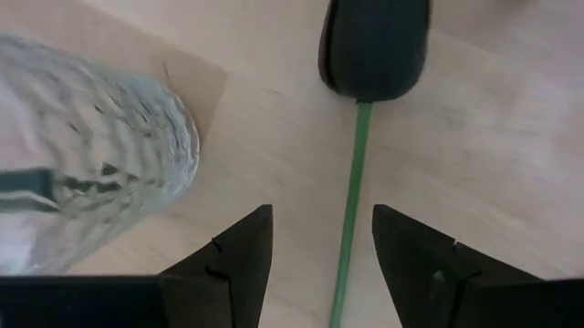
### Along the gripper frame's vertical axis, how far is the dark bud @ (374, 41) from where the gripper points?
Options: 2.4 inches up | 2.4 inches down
2.4 inches up

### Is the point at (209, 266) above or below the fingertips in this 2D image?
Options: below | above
below

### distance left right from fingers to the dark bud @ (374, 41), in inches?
0.6 inches right.

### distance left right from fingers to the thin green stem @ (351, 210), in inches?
0.5 inches right.

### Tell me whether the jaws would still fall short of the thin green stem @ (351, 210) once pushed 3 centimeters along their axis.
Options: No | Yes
No

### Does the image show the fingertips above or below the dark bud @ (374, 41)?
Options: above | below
below

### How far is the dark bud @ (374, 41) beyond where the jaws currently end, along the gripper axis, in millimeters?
10 millimeters.

